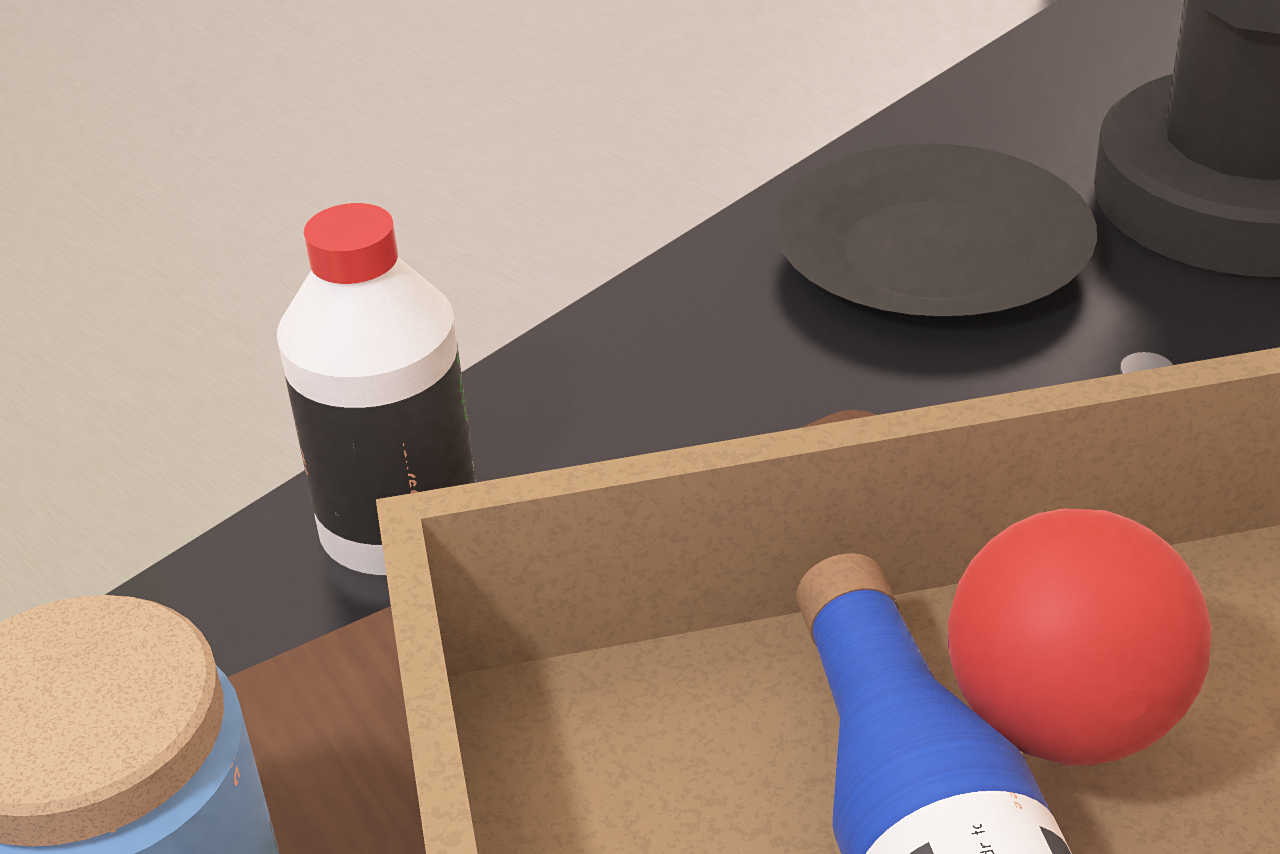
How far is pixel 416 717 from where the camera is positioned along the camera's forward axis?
51.3 cm

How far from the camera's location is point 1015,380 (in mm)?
743

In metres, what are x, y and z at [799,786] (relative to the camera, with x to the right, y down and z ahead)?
(0.051, 0.114, 0.580)

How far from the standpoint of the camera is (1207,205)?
777 millimetres

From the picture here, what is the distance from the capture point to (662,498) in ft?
1.952

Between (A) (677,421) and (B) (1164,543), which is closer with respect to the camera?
(B) (1164,543)

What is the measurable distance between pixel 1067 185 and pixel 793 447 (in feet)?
0.962

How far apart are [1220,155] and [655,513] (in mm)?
344

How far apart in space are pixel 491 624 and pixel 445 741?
4.33 inches

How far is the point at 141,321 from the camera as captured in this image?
7.361 ft

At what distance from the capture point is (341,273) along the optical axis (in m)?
0.606

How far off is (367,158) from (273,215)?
0.177 m

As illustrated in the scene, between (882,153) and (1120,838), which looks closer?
(1120,838)

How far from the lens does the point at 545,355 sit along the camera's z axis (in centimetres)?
77.2

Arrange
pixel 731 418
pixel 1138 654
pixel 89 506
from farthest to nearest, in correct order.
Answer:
pixel 89 506
pixel 731 418
pixel 1138 654

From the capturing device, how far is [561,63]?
2.720m

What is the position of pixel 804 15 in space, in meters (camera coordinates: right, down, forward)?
(0.252, -0.631, 2.804)
